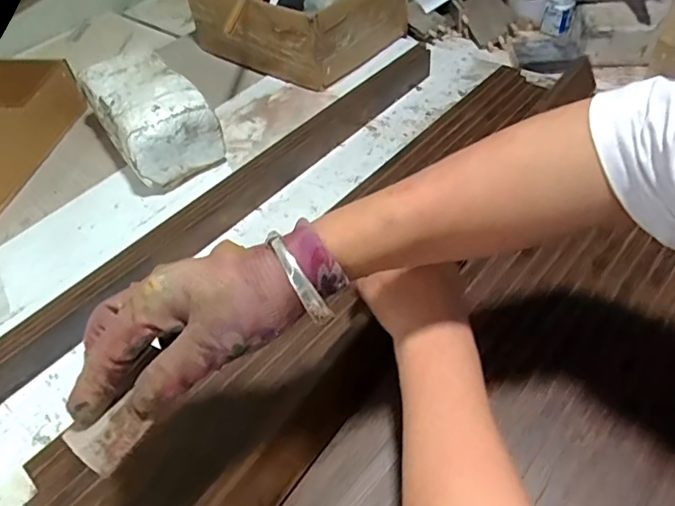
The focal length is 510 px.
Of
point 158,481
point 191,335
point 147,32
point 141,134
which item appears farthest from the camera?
point 147,32

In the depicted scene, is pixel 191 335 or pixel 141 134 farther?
pixel 141 134

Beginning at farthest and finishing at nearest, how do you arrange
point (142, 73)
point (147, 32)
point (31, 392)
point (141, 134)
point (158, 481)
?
point (147, 32) > point (142, 73) > point (141, 134) > point (31, 392) > point (158, 481)

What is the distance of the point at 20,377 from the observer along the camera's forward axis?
50.1 centimetres

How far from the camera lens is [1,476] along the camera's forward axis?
17.89 inches

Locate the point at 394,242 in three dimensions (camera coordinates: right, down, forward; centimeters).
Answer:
(3.2, -0.6, 28.3)

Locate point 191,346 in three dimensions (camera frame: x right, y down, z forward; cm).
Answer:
(-7.6, 4.9, 26.7)

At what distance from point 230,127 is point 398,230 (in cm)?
58.4

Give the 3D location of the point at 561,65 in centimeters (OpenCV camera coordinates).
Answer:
(36.2, -30.2, 82.4)

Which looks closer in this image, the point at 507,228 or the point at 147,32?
the point at 507,228

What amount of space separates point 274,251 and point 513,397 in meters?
0.248

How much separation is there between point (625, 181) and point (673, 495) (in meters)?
0.226

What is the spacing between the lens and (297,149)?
2.263 ft

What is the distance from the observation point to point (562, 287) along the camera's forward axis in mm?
484

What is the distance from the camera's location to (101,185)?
73.7 cm

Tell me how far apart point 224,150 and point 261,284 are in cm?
50.2

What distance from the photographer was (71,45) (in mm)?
1110

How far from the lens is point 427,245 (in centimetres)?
29.5

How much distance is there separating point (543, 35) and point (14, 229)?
36.56 inches

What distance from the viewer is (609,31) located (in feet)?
2.639

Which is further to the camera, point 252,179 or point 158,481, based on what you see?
point 252,179

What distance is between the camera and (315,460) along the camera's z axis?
15.42 inches

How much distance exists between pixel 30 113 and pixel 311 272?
2.681ft
